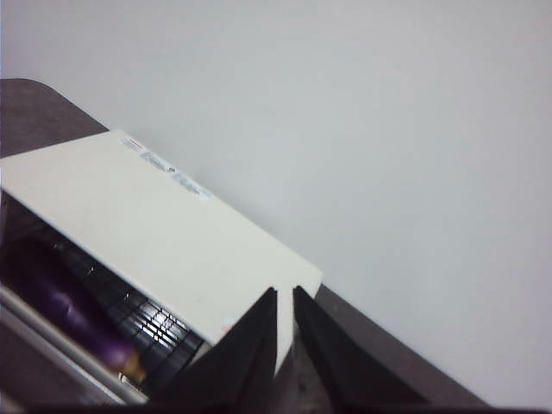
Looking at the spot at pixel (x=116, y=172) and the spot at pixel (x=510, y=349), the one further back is the spot at pixel (x=510, y=349).
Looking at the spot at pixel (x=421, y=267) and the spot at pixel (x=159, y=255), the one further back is the spot at pixel (x=421, y=267).
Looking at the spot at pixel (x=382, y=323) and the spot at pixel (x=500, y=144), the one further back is the spot at pixel (x=382, y=323).
